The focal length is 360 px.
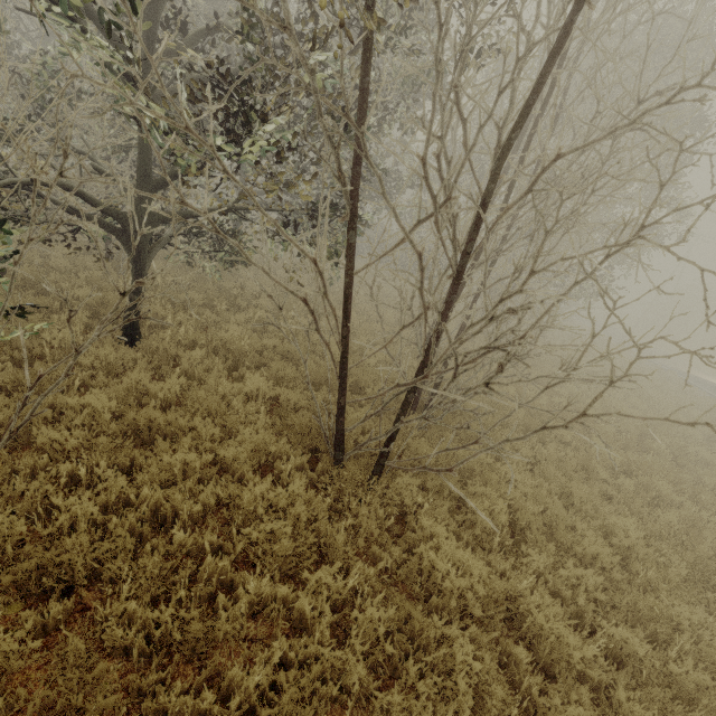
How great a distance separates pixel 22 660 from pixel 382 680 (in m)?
3.06

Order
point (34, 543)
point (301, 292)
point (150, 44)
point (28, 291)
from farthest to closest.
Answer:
point (301, 292) → point (28, 291) → point (150, 44) → point (34, 543)

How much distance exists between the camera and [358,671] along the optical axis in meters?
3.19

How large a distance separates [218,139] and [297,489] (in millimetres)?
4253

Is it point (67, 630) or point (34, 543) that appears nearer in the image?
point (67, 630)

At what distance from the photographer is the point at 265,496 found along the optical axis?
14.7 ft

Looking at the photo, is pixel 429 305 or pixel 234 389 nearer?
pixel 429 305

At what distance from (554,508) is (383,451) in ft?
11.4

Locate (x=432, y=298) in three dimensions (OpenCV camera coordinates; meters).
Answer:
(0.85, -0.69, 4.10)

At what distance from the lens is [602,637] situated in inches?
171

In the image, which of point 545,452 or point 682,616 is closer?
point 682,616

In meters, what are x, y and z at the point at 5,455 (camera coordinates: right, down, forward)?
(-3.97, 1.10, 4.02)

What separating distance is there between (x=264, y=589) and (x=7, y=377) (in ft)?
15.9

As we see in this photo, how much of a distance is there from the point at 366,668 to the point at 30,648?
2.87 m

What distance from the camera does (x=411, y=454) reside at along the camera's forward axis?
6.54m

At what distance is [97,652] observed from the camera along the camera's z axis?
3.07m

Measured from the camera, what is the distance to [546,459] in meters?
8.09

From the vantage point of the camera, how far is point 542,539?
5.39 m

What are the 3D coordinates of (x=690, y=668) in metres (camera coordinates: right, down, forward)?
(3.67, 3.42, 3.95)

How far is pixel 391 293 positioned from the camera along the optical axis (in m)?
19.9

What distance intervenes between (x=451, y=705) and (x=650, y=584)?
3799mm

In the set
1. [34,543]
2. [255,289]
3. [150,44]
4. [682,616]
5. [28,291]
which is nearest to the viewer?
[34,543]

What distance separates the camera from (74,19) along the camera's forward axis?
12.6ft
